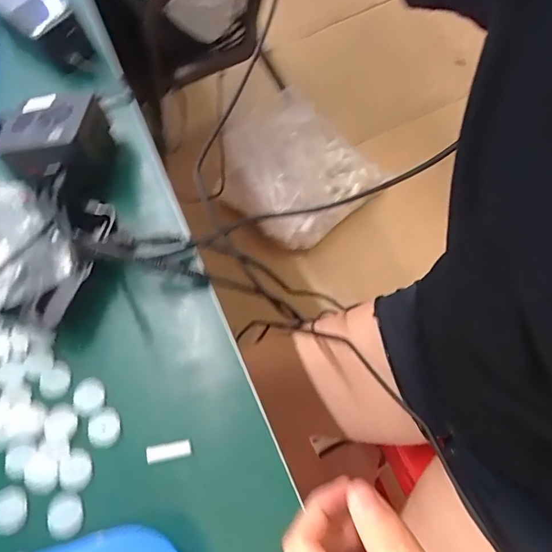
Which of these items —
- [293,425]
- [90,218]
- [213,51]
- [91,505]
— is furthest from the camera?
[213,51]

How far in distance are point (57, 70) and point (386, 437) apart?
55.1 centimetres

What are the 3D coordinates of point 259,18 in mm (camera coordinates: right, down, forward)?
(-36, -587, 1032)

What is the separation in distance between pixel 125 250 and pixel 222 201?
0.761 metres

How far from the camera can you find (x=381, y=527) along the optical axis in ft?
0.616

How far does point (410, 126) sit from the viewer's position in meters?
1.325

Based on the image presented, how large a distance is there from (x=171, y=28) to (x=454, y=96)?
0.964 m

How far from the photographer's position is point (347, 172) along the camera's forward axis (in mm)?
1161

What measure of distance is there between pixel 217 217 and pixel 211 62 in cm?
34.7

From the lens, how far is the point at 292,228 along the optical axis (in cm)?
108.9

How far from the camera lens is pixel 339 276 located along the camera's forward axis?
3.820 feet

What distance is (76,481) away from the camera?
317 mm

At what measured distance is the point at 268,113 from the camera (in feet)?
3.496

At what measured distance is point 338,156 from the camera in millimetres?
1213

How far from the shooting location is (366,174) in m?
1.162

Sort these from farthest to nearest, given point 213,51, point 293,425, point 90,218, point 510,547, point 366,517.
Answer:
point 213,51 → point 293,425 → point 510,547 → point 90,218 → point 366,517

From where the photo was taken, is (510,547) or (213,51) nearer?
(510,547)

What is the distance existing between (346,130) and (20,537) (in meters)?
1.299

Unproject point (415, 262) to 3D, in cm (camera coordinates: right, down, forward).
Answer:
(36.9, -3.6, 119.4)

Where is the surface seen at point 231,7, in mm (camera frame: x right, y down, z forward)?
(-92, -555, 936)

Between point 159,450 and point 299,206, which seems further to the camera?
point 299,206

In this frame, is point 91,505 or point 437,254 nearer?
point 91,505

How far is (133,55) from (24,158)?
1.091 m
